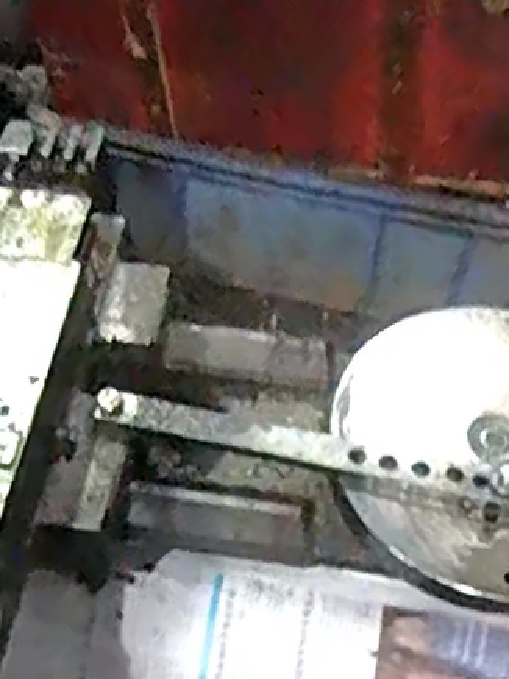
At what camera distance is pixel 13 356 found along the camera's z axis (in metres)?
0.50

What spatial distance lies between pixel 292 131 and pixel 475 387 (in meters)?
0.23

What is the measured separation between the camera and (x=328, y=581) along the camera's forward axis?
593mm

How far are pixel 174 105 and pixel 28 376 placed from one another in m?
0.28

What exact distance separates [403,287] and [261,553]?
0.29 m

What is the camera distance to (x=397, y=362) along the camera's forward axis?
0.57m

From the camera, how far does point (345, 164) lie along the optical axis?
26.68 inches

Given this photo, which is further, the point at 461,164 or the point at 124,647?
the point at 461,164

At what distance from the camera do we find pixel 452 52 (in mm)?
594

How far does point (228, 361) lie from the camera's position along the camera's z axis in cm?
60.9

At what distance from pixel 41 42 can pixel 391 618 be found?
18.34 inches

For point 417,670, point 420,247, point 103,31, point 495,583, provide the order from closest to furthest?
point 495,583 → point 417,670 → point 103,31 → point 420,247

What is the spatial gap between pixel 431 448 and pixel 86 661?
0.26m

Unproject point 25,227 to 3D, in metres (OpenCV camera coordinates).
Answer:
(-0.151, -0.073, 0.618)

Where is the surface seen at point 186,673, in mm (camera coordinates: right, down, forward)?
(-43, 212, 578)

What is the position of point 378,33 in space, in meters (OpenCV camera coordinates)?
(0.076, -0.186, 0.591)

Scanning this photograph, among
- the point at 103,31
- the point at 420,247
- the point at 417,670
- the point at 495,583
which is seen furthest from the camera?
the point at 420,247

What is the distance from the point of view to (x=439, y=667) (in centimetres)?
56.3

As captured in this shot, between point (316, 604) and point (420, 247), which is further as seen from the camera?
point (420, 247)

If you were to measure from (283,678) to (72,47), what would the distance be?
456 millimetres

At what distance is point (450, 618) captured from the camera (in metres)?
0.57

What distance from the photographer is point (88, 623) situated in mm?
589

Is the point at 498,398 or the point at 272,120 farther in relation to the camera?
the point at 272,120
